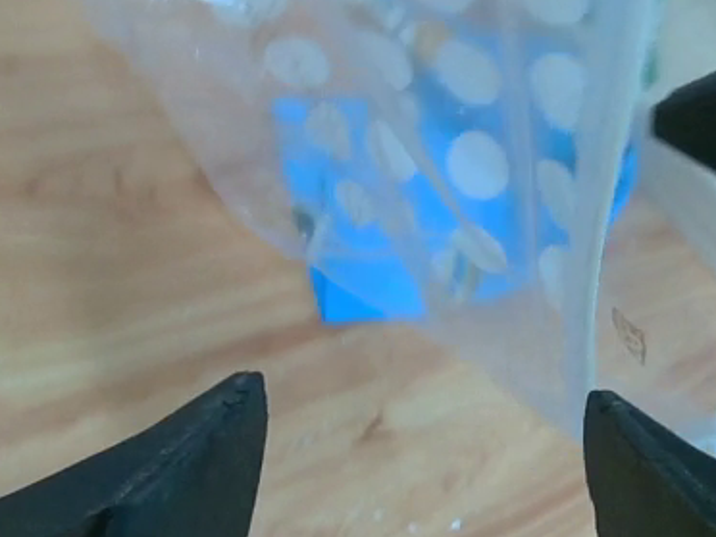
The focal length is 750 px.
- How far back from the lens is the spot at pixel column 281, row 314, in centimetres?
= 41.2
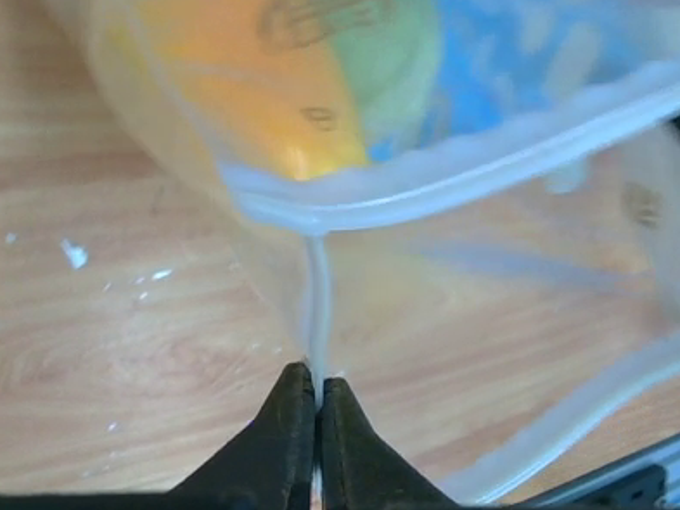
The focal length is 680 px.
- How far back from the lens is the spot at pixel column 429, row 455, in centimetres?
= 44.5
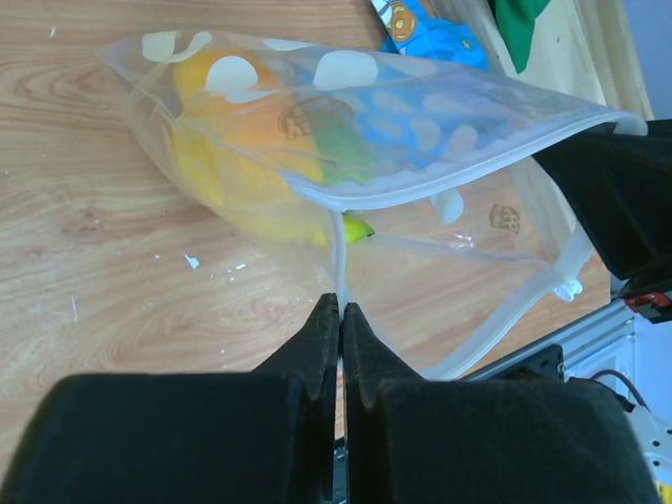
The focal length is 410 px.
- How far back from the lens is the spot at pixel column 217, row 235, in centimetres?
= 35.8
